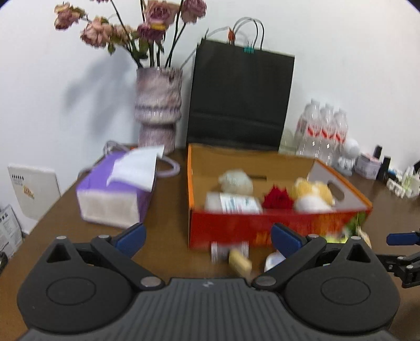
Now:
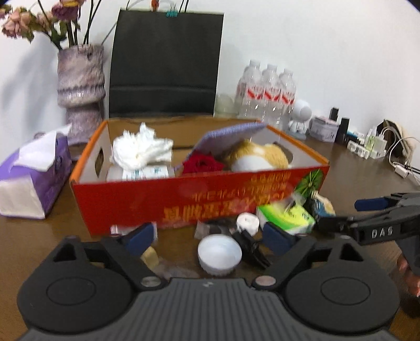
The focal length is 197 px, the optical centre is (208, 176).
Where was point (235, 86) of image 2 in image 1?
[295, 122]
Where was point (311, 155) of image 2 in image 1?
[358, 197]
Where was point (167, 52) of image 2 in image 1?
[244, 88]
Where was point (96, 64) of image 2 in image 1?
[176, 87]
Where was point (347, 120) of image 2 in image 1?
[388, 159]
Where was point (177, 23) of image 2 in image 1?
[253, 60]
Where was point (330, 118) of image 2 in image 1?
[374, 156]
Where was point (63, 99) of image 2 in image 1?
[141, 116]
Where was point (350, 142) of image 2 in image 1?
[389, 180]
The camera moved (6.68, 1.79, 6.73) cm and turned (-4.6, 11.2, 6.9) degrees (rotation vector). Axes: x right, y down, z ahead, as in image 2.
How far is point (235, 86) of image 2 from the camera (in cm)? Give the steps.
In image 1: (295, 122)
Lens distortion: too large to triangulate
Depth ≈ 56.7 cm
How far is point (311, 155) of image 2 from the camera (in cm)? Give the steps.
In image 1: (358, 197)
Lens distortion: too large to triangulate
Depth ≈ 28.8 cm
